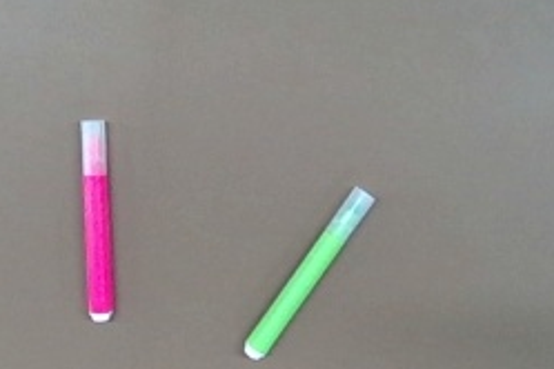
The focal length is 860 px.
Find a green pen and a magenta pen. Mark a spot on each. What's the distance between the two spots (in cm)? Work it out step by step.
Green pen: at (305, 274), depth ≈ 56.5 cm
Magenta pen: at (96, 223), depth ≈ 56.6 cm
Gap across the image ≈ 14.1 cm
Depth gap = 56.6 − 56.5 = 0.1 cm
Straight-line distance = √(gap across the image² + depth gap²) = √(14.1² + 0.1²) = 14.1 cm
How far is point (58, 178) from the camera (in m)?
0.569
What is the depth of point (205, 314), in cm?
58.0
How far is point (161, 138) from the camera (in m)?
0.562
